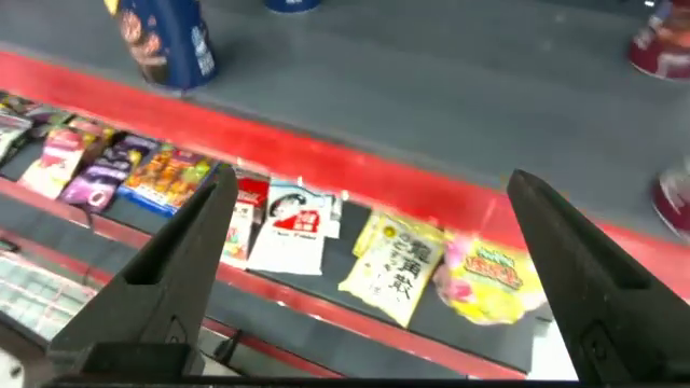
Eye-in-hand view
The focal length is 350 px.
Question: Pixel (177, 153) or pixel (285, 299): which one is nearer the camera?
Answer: For pixel (177, 153) versus pixel (285, 299), closer to the camera is pixel (285, 299).

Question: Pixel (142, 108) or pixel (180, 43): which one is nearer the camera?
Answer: For pixel (142, 108) versus pixel (180, 43), closer to the camera is pixel (180, 43).

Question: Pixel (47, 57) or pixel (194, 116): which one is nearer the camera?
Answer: For pixel (47, 57) versus pixel (194, 116), closer to the camera is pixel (194, 116).

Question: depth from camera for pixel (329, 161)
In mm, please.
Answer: Relative to the camera, pixel (329, 161) sits at a depth of 281 millimetres.

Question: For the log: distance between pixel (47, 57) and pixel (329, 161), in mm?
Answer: The distance from pixel (47, 57) to pixel (329, 161) is 319 millimetres.

